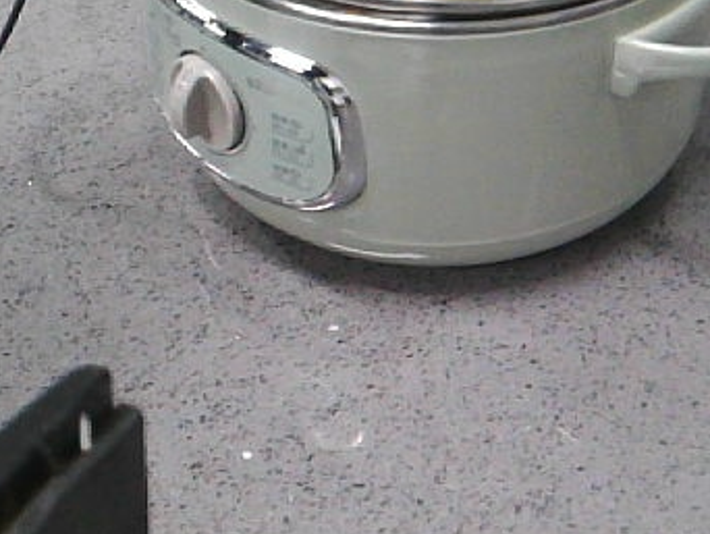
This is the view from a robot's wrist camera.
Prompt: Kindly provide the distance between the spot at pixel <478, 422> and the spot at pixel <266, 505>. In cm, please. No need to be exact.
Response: 8 centimeters

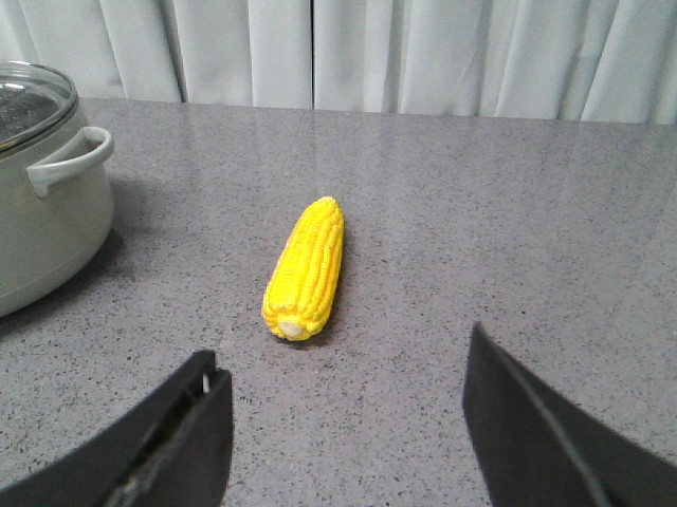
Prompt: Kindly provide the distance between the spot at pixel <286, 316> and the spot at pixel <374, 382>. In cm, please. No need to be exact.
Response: 8 centimeters

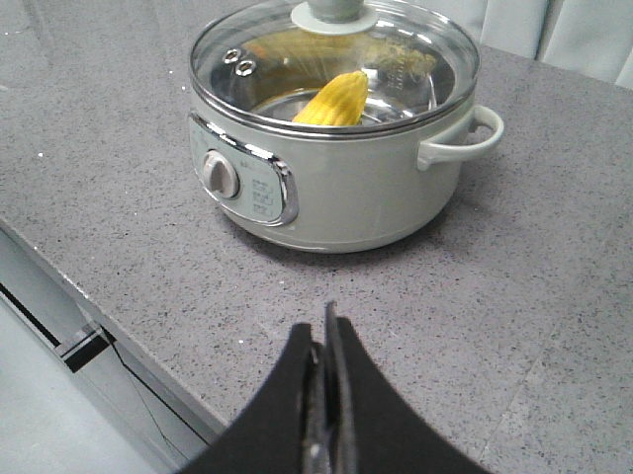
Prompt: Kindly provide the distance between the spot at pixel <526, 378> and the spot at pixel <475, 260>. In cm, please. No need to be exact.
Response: 11 centimeters

